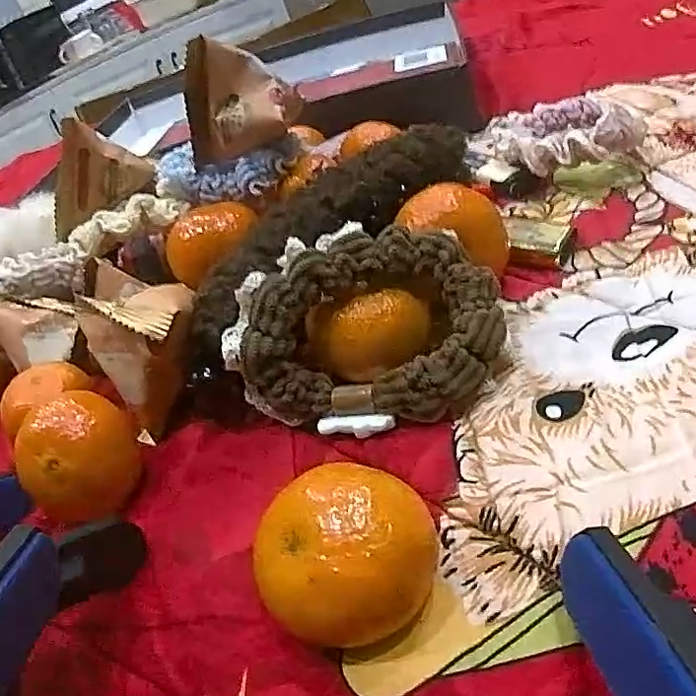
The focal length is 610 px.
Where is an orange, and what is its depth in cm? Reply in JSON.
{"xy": [345, 542], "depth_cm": 11.4}
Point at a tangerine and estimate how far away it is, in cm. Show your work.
Location: (449, 204)
Opposite edges: (414, 195), (509, 246)
Apparent size = sqrt((509 - 414)^2 + (246 - 195)^2) = 108 px
Real size: about 3.5 cm
Distance = focal length * real size / apparent size = 610 * 3.5 / 108 = 19.8 cm
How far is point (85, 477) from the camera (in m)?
0.169
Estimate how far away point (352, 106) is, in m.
0.305
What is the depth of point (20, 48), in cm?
175.3
